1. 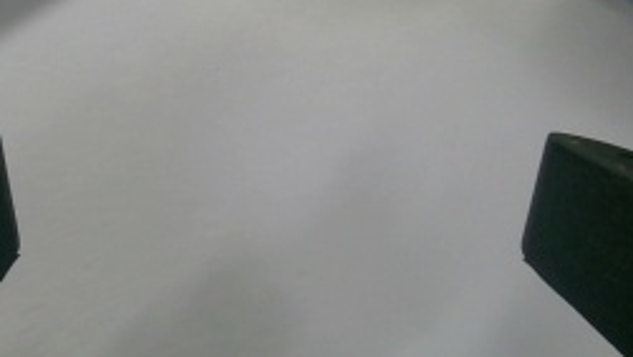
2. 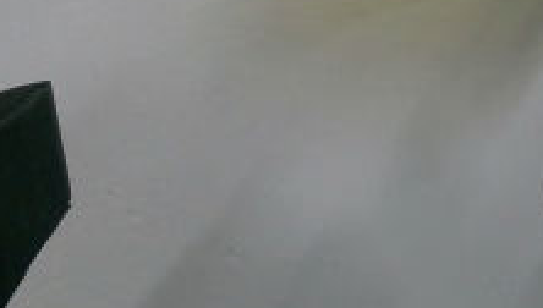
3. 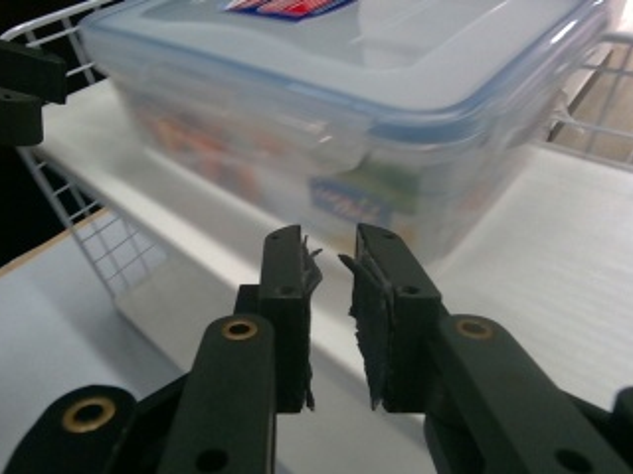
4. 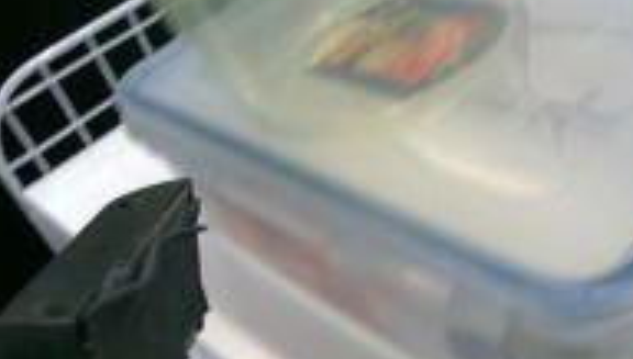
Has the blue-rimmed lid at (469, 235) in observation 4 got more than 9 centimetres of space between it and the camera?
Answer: yes
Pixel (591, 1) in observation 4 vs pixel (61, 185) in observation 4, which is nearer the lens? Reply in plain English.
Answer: Pixel (591, 1) in observation 4, by the look of it.
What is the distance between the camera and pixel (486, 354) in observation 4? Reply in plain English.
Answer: Its depth is about 16.4 centimetres.
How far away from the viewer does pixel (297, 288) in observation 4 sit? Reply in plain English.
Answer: It's roughly 23.7 centimetres from the lens.
